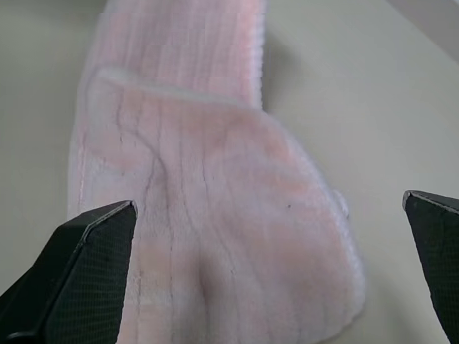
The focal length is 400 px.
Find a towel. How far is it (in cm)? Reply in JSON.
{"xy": [247, 274], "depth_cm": 17.2}
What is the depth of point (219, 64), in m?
0.247
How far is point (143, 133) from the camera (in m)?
0.208
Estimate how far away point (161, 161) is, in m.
0.200
